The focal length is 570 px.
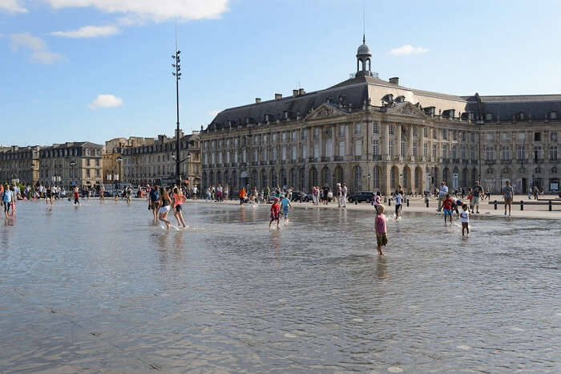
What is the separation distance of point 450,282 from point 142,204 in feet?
142

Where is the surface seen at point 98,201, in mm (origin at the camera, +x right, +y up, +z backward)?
(-19106, -1554, -59562)

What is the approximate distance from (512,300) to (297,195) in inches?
1951

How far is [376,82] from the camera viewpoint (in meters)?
77.8

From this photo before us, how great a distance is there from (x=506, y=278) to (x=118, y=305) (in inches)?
273

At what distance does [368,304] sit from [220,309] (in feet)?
7.05

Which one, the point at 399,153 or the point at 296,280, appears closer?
the point at 296,280

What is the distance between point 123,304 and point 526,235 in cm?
1515

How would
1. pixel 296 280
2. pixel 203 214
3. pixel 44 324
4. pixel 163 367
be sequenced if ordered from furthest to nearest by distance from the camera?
pixel 203 214, pixel 296 280, pixel 44 324, pixel 163 367

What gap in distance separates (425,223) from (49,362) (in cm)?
2135

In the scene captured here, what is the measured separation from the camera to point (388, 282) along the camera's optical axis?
10.1 metres

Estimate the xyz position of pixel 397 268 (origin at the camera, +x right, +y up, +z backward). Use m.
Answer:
(2.40, -1.67, -11.68)

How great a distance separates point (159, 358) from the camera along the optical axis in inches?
231

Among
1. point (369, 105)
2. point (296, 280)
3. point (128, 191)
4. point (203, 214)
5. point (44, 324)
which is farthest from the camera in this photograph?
point (369, 105)

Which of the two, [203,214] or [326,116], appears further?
[326,116]

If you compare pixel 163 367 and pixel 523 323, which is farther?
pixel 523 323

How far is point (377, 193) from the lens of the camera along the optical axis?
28234 mm

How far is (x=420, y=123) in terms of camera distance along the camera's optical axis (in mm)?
79062

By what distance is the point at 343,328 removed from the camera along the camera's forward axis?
275 inches

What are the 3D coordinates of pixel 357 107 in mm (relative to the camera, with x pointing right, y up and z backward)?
(10107, 10425, -75062)

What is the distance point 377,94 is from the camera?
249ft

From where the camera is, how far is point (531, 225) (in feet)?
79.2

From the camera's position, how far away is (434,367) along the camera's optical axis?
558cm
